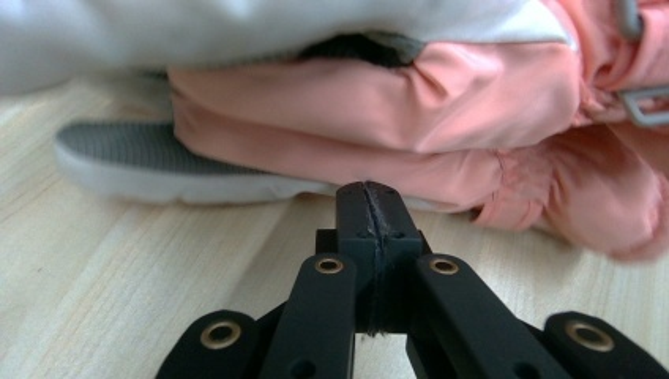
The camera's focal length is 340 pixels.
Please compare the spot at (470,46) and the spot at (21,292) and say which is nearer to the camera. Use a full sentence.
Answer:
Of the spot at (470,46) and the spot at (21,292), the camera is closer to the spot at (470,46).
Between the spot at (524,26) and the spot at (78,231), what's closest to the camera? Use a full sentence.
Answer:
Comparing how far the spot at (524,26) and the spot at (78,231) are from the camera, the nearer is the spot at (524,26).
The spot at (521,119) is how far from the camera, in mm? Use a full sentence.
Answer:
From where the picture was taken, the spot at (521,119) is about 104 millimeters away.
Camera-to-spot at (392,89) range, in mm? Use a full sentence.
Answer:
From the lens, the spot at (392,89) is about 98 millimeters away.
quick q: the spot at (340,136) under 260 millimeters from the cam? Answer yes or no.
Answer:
yes
